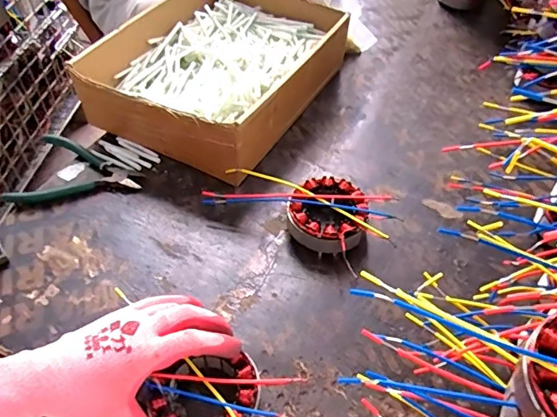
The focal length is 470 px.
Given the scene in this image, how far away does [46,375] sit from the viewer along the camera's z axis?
0.327m

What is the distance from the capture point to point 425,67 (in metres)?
0.751

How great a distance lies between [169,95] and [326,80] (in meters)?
0.229

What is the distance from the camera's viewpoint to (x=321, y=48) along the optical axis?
61.2 centimetres

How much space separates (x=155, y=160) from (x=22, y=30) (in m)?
0.818

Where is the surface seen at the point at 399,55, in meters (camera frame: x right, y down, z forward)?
(0.194, -0.247, 0.769)

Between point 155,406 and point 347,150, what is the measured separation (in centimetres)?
38.8

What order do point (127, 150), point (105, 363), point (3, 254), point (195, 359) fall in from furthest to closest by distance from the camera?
point (127, 150) > point (3, 254) > point (195, 359) > point (105, 363)

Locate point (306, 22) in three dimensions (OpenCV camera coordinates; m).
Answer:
(0.041, -0.274, 0.705)

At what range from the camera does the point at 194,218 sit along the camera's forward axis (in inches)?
20.83

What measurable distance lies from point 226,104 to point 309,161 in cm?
12.7

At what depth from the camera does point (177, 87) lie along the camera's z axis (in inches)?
24.38

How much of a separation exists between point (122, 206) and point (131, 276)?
0.096m

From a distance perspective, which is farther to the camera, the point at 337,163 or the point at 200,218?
the point at 337,163

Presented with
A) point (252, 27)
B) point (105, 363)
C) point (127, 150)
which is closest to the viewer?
point (105, 363)

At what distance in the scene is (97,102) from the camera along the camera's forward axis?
57.2cm

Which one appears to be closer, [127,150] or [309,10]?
[127,150]

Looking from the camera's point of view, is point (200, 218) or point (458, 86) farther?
point (458, 86)

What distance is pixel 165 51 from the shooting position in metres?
0.662

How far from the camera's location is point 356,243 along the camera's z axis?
495 mm

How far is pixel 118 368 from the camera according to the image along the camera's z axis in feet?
1.091

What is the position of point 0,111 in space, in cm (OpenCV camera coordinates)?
(-62.9, -22.0, 107.9)

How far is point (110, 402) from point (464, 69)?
68.6 centimetres
